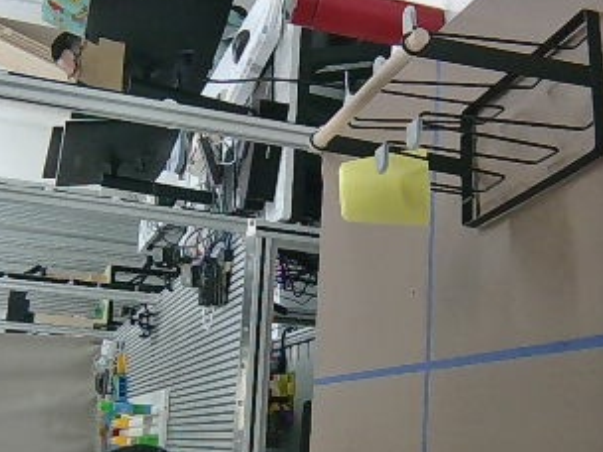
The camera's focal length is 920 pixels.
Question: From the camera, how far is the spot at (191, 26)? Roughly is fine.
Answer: about 7 feet

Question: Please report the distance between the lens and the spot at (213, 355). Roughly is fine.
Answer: about 7 feet

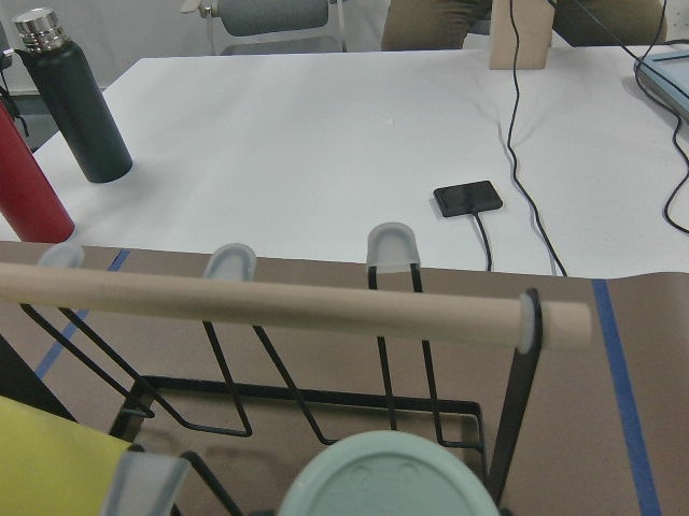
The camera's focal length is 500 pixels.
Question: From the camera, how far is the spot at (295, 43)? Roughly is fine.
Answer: about 6 feet

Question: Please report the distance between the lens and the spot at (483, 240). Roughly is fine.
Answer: about 2 feet

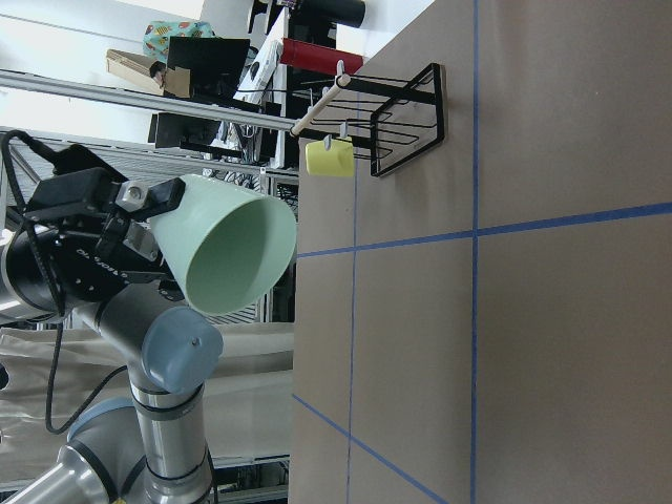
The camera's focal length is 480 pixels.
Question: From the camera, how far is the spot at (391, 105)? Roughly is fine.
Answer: about 3 feet

